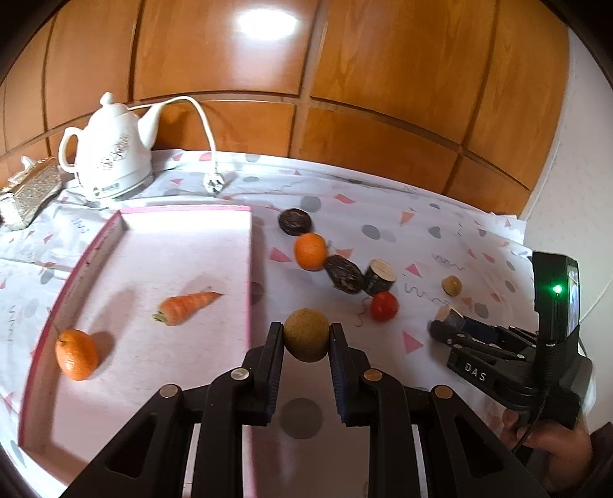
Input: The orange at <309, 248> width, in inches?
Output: 1.3
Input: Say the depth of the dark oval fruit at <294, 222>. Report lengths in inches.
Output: 11.3
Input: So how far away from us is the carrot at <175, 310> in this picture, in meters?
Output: 0.162
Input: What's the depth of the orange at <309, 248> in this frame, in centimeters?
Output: 23.7
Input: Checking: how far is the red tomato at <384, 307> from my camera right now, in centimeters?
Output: 21.4
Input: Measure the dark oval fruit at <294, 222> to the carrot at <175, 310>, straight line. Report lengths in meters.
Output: 0.177
